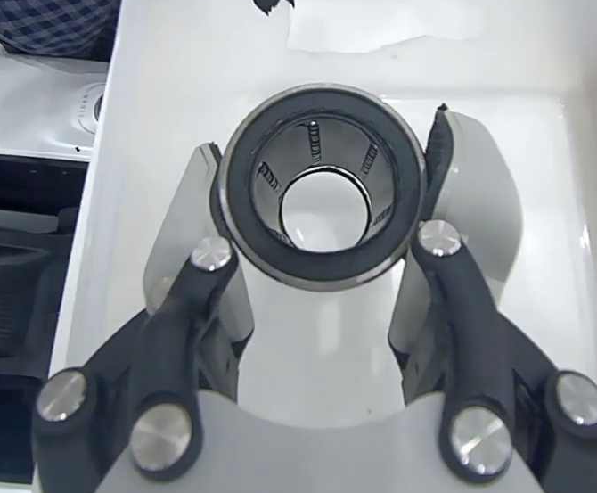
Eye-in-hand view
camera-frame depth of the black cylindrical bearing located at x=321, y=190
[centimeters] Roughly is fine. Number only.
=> 20
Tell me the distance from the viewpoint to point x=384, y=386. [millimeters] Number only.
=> 195
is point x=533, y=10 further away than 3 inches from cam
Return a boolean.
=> true
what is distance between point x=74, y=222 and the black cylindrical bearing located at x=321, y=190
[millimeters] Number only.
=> 479
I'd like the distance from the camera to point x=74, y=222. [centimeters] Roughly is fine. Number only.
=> 58
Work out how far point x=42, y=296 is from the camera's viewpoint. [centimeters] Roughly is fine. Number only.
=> 55
